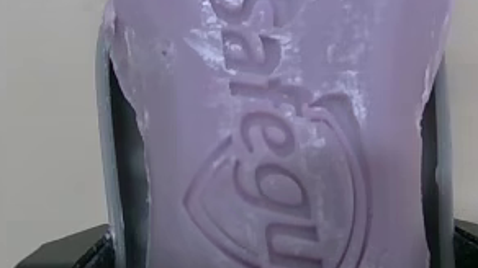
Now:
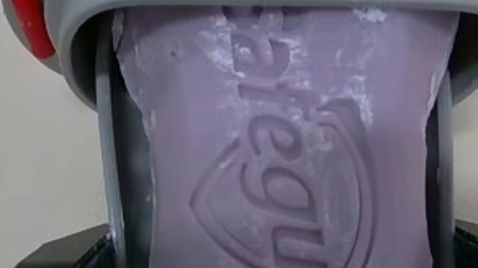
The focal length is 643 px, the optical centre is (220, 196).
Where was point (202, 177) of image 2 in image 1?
moved
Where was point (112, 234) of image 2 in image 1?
on the gripper
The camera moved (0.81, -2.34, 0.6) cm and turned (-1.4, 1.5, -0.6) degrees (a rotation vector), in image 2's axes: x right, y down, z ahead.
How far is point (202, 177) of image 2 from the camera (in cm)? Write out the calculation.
Match in image 1: it moved, so can't triangulate
Depth ≈ 7.5 cm
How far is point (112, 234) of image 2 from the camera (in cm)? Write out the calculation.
Match in image 1: it moves with the camera, so can't triangulate
Depth ≈ 9.0 cm
